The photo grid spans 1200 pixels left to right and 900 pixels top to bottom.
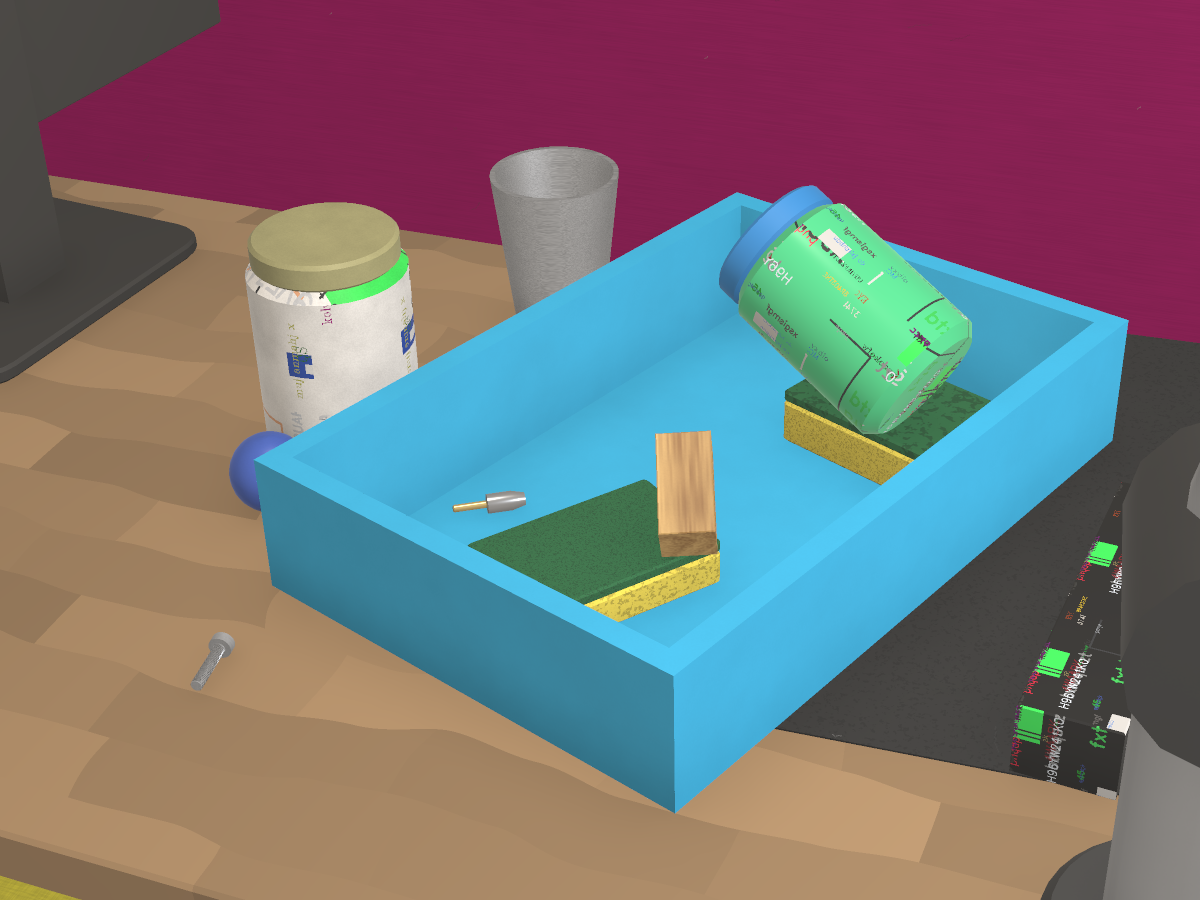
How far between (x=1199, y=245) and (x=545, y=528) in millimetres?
611

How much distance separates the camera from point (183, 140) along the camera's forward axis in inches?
64.05

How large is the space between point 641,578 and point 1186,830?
33.2cm

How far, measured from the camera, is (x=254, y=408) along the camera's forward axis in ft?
3.686

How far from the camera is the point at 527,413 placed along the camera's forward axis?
106.7 cm

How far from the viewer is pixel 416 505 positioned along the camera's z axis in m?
1.021

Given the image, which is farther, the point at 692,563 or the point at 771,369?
the point at 771,369

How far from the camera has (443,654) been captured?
35.32 inches

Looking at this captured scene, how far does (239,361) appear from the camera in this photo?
117.0 cm

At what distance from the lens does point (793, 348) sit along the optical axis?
989mm

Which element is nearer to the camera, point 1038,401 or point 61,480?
point 1038,401

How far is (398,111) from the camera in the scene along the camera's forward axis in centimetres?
153.2

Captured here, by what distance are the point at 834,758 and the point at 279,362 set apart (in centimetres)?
36.2

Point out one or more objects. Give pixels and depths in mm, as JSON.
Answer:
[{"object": "block", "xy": [686, 494], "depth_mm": 924}, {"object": "jar", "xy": [844, 309], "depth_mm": 967}]

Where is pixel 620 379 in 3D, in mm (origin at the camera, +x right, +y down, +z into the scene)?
(12, -41, 1124)

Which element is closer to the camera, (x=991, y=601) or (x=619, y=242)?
(x=991, y=601)

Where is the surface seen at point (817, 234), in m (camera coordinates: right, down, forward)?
(0.109, -0.108, 0.979)

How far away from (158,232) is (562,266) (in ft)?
1.032
